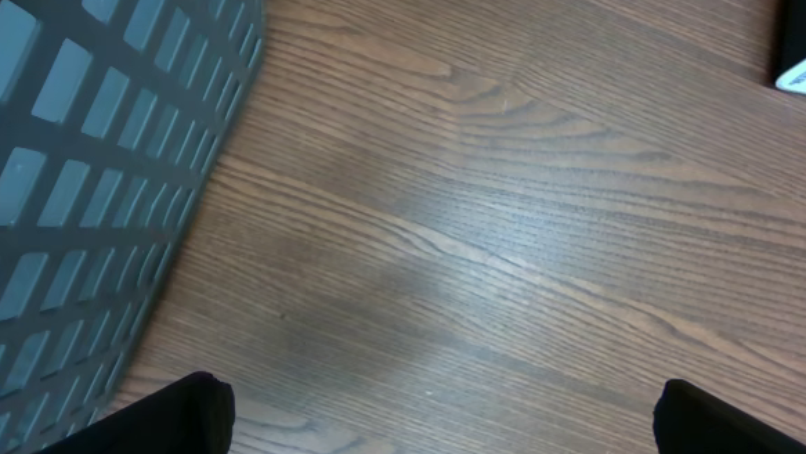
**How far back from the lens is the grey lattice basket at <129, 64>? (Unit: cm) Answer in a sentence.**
The grey lattice basket at <129, 64> has a depth from the camera of 16.9 centimeters.

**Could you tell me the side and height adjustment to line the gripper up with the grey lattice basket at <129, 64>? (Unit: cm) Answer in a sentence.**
To aim the arm at the grey lattice basket at <129, 64>, jog it 11.7 centimeters left and 5.8 centimeters up.

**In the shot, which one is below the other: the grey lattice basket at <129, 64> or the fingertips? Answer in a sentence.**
In the shot, the fingertips are below the grey lattice basket at <129, 64>.

